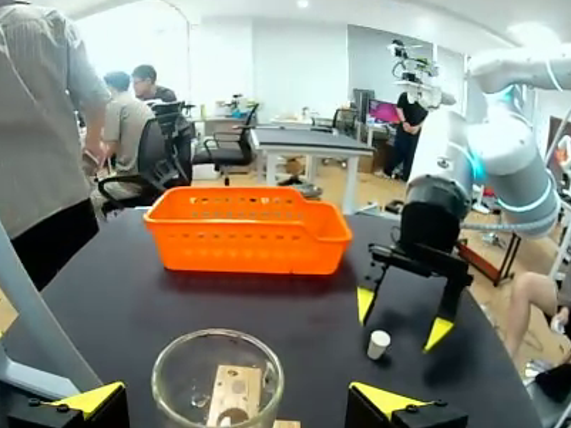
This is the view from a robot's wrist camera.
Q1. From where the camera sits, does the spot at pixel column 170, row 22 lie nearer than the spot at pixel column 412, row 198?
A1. no

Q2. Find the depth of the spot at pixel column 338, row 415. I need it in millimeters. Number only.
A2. 229

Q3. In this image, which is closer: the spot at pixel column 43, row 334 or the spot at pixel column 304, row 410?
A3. spot at pixel column 43, row 334

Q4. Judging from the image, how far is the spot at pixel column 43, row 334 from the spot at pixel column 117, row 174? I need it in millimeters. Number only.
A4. 1641

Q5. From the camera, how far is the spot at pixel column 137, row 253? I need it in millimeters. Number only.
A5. 465

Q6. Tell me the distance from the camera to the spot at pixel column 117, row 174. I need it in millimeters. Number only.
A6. 1560

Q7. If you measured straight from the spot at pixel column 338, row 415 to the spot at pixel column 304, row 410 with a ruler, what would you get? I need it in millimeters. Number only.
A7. 33

